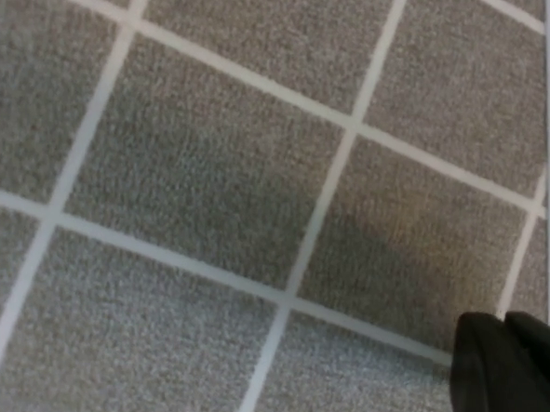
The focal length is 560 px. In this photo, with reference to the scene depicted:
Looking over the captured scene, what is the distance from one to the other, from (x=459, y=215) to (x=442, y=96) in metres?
0.03

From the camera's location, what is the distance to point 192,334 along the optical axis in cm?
11.0

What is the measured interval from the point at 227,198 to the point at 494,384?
0.191 ft

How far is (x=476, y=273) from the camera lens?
0.13 meters

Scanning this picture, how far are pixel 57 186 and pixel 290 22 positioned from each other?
0.06 m

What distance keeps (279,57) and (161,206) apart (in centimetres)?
3.9

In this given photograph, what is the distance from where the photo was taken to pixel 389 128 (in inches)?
4.76

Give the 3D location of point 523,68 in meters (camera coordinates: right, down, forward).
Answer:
(0.057, -0.032, 0.130)

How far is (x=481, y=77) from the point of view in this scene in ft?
0.42

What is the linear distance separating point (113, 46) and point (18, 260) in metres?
0.04

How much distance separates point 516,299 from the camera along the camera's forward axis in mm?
128

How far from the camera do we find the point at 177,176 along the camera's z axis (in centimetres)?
11.0

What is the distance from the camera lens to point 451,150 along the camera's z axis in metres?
0.12

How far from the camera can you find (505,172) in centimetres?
12.8

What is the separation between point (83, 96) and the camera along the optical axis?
106 millimetres

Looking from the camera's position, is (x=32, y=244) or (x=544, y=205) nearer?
(x=32, y=244)

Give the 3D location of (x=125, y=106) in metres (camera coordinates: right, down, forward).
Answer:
(-0.028, -0.019, 0.108)

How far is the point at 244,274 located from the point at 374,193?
0.108ft

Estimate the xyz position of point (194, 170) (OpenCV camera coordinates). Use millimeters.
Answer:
(-16, -7, 111)
